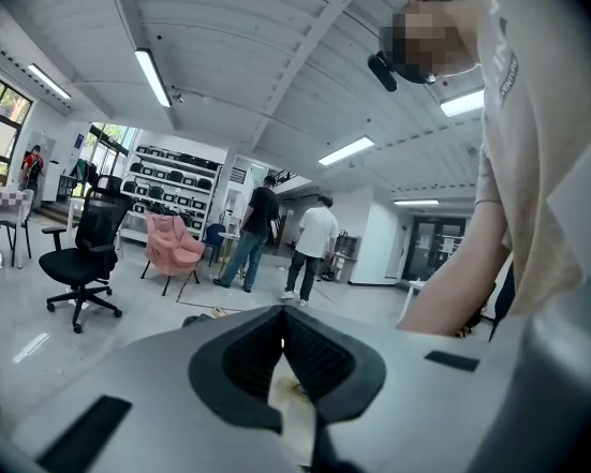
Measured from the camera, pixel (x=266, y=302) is 216.3 cm away.
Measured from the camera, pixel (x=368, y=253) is 444.4 cm away.
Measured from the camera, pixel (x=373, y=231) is 441.6 cm away.
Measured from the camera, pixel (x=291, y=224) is 599.0 cm away.
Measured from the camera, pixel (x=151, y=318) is 106.3 cm away.
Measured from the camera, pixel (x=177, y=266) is 160.2 cm away.
